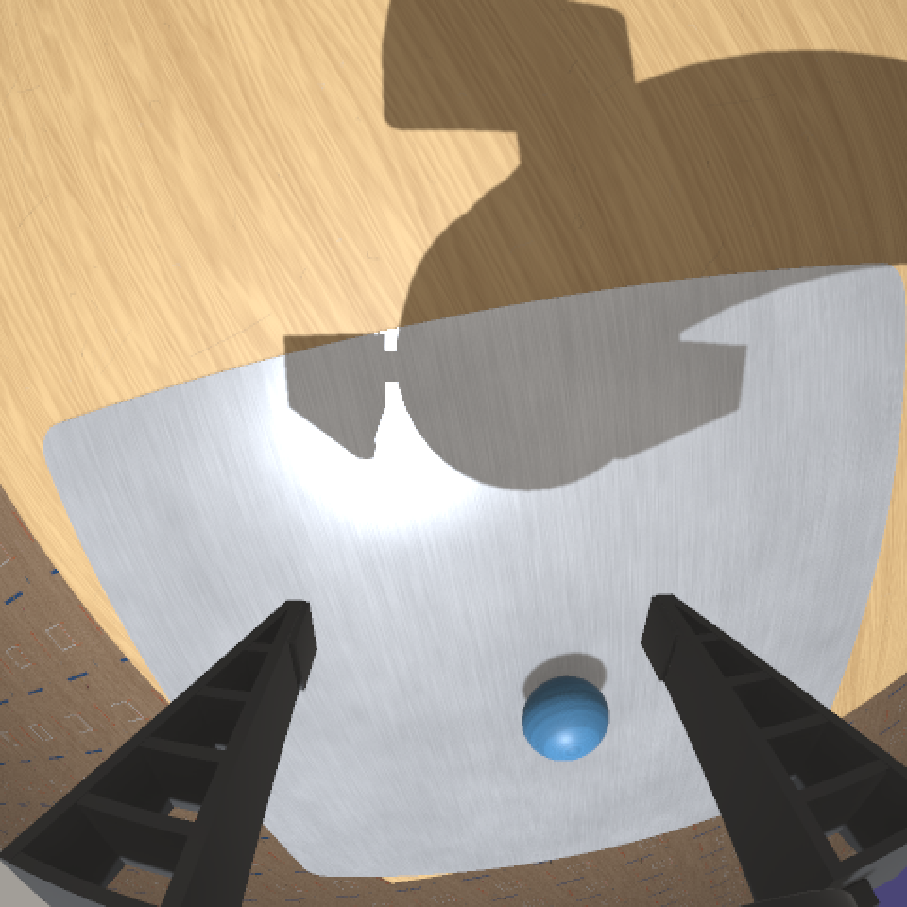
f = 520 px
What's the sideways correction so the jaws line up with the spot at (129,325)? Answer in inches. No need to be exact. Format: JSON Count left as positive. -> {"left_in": 5}
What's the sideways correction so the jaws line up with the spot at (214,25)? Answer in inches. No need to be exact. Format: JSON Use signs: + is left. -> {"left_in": 4}
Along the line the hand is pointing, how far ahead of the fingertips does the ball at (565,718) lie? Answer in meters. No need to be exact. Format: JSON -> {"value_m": 0.05}
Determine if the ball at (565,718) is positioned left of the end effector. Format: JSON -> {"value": false}
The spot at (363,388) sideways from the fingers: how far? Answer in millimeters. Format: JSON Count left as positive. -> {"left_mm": 36}
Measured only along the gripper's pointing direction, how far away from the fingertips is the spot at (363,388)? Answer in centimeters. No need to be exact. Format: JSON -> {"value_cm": 8}
